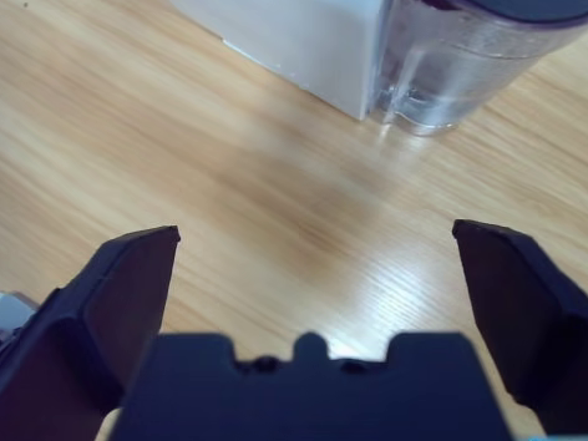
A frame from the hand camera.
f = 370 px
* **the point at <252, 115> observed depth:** 300 mm
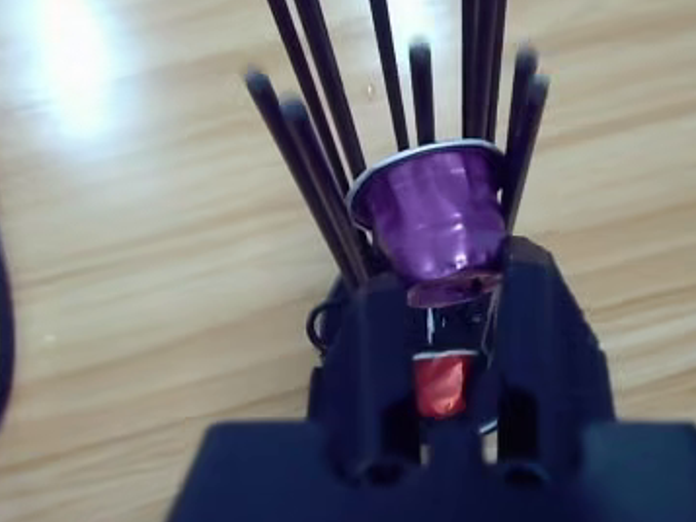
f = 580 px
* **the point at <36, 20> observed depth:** 399 mm
